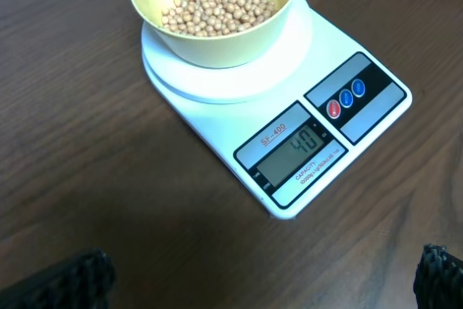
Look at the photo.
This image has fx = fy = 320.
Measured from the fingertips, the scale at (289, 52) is 0.191 m away.
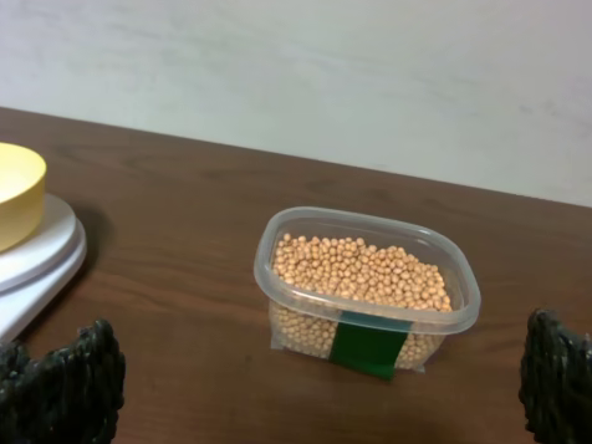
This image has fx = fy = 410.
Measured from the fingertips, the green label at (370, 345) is 0.193 m away.
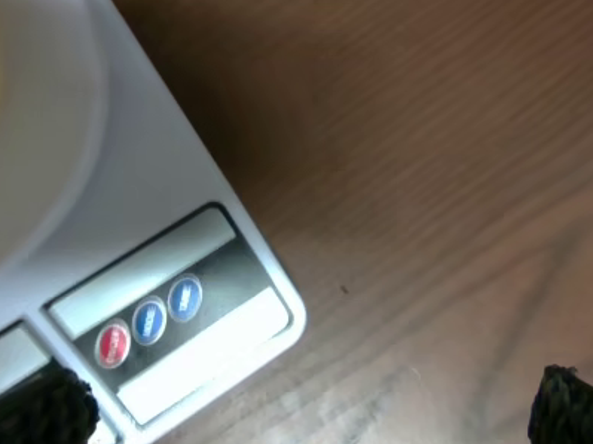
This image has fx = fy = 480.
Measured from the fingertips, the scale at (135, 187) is 0.100 m away.
